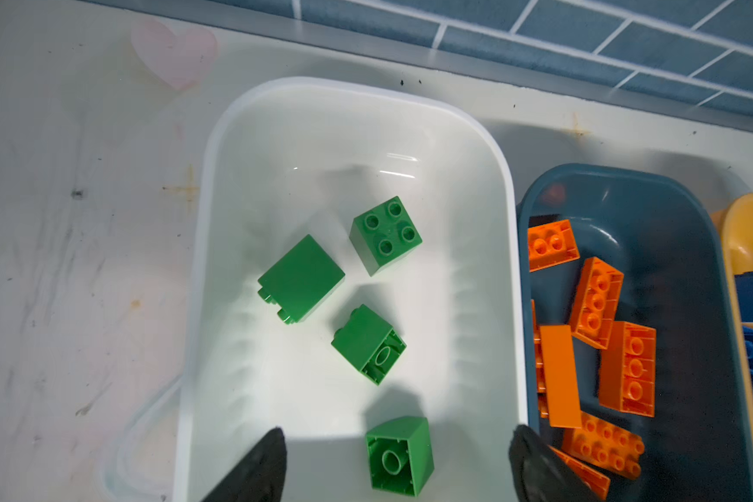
Direction to move the gripper sideways, toward the teal tub at <667, 238>: right.
The gripper lines up with the white tub at <441, 167> by moving to the right.
best vertical move in the frame to get away from the white tub at <441, 167>: down
